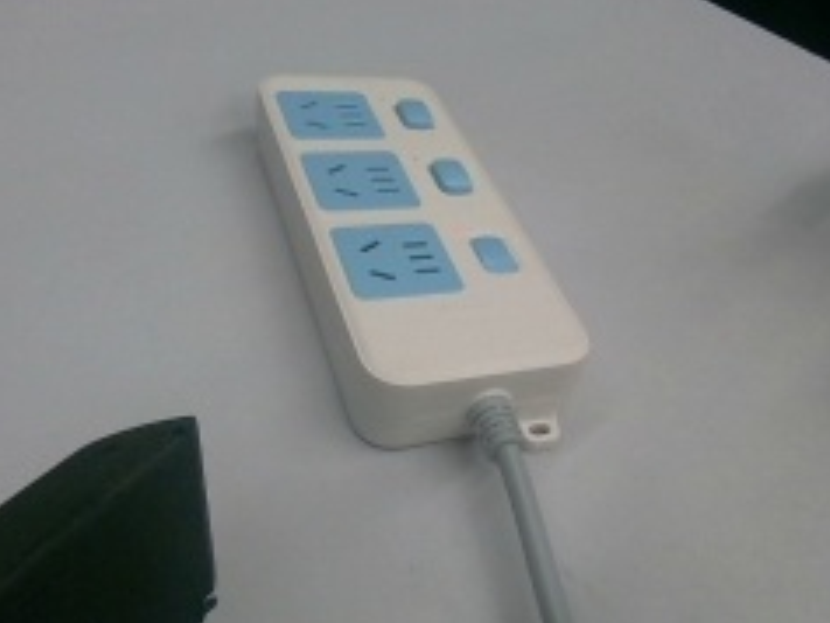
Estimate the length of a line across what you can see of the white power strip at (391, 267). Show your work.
Physical span ≈ 7.6 cm
Edges: (308, 295), (521, 224)
Apparent span = √((521 − 308)² + (295 − 224)²) = 225 px
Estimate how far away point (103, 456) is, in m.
0.077
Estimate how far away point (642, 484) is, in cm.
23.4
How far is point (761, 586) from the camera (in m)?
0.219
